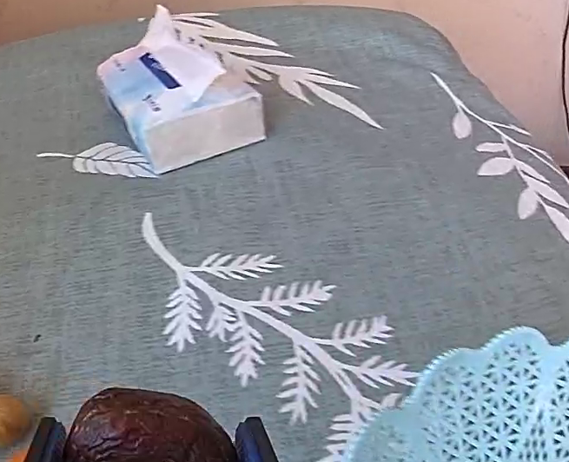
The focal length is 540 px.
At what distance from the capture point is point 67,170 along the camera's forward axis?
0.379 metres

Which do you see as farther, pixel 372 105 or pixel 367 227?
pixel 372 105

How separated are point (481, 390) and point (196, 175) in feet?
0.785

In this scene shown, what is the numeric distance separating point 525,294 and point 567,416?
3.65 inches

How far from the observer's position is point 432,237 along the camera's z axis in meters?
0.334

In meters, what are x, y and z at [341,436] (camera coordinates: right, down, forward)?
(0.030, 0.094, 0.238)

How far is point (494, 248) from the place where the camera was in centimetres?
32.3

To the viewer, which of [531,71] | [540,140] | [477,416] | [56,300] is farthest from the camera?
[540,140]

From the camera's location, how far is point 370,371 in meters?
0.265

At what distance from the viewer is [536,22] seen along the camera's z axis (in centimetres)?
122.5

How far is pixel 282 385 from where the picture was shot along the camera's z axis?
25.8 centimetres

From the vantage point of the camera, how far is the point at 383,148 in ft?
1.312

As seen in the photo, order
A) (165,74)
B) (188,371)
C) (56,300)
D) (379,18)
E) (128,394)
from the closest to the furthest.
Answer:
(128,394), (188,371), (56,300), (165,74), (379,18)

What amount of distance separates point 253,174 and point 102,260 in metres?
0.121

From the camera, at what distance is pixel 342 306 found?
0.296m

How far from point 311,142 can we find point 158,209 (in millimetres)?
128

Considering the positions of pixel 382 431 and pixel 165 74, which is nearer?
pixel 382 431

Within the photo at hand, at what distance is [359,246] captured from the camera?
0.328 metres

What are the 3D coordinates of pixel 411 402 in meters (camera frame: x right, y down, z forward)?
(0.052, 0.064, 0.199)

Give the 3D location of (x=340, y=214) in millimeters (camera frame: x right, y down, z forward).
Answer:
(36, -11, 347)

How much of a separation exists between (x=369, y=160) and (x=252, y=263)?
13.1 cm

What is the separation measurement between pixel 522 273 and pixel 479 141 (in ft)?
0.457

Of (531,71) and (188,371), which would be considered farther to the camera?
(531,71)
